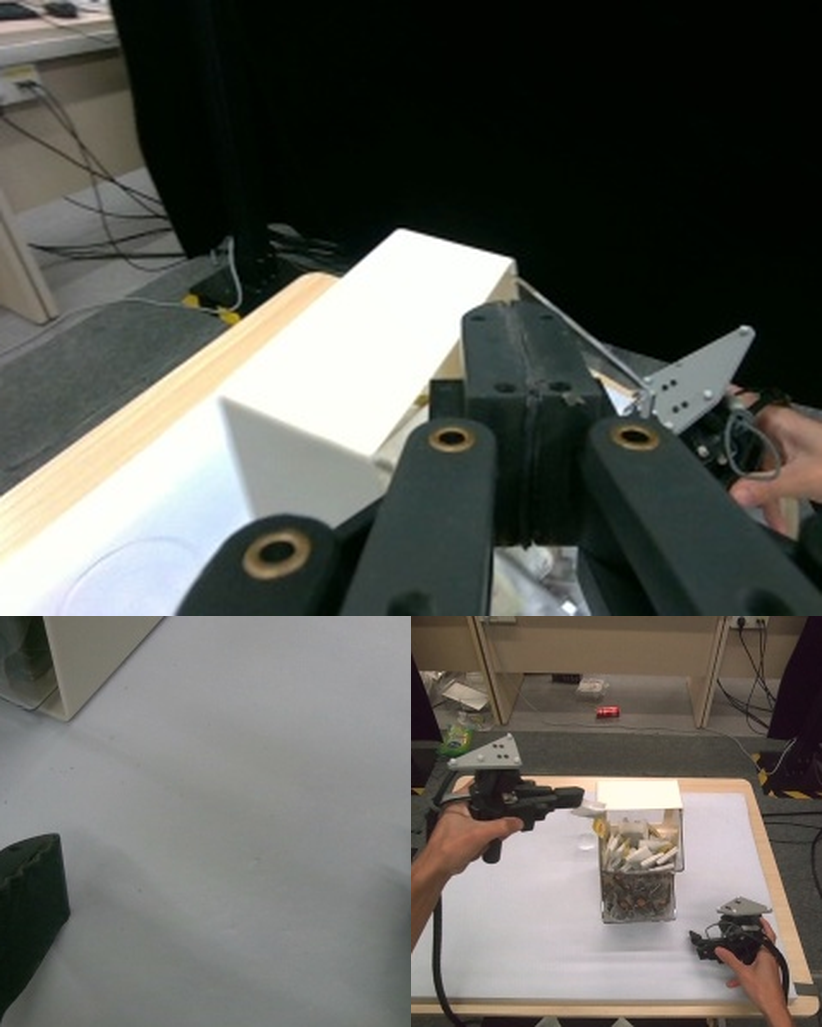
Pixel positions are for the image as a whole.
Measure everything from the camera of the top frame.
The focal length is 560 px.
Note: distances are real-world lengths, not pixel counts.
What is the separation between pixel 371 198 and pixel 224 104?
43.3 cm

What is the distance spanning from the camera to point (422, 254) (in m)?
0.27

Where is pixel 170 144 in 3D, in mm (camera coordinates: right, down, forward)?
(-608, -416, 1478)

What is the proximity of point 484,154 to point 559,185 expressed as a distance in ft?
0.56

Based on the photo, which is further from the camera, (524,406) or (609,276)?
(609,276)

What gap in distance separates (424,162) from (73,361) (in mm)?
1063

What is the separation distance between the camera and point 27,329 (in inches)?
64.60

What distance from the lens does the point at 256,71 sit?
1361 mm

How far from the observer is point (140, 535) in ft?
1.41

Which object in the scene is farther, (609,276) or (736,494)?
(609,276)

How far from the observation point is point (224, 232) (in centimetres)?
168.5

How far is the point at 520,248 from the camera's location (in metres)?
1.22

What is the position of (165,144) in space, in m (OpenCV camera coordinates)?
(-0.619, -0.415, 1.474)

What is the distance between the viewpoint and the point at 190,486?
46.5cm

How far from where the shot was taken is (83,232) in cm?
201.9

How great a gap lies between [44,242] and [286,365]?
2.12 meters

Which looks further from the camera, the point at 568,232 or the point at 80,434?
the point at 80,434
